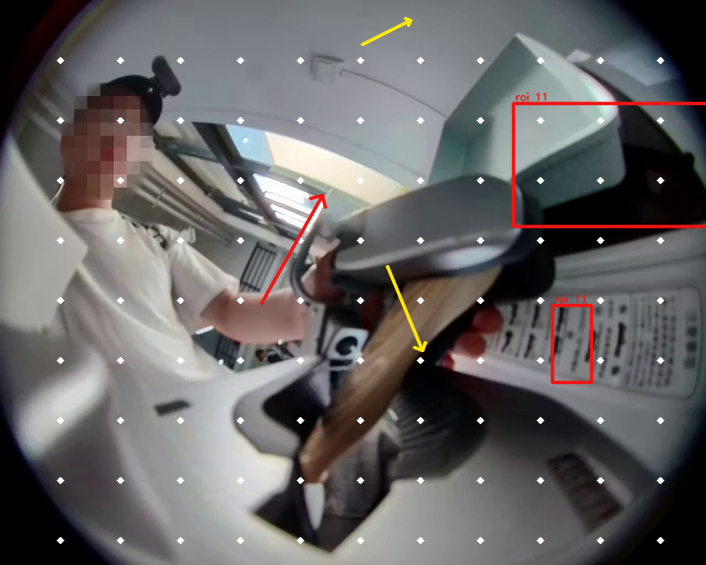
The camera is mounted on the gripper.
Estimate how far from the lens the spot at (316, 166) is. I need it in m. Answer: 1.25
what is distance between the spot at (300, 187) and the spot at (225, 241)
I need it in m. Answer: 4.61
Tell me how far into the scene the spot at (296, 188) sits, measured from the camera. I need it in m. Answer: 1.58
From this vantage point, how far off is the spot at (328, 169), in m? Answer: 1.24
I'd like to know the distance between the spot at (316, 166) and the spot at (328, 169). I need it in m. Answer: 0.12
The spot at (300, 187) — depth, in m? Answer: 1.54
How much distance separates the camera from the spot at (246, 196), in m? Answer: 2.11
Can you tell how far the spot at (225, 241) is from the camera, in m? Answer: 4.49
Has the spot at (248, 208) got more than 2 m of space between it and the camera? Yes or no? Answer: Yes.
